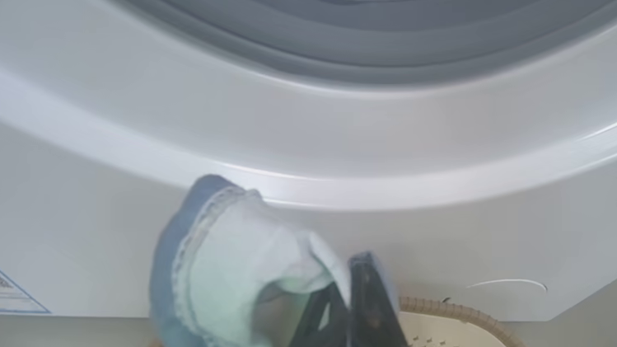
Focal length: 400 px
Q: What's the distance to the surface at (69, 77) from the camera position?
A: 214 mm
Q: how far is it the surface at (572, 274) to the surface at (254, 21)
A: 333 mm
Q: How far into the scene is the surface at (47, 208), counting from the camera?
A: 262 mm
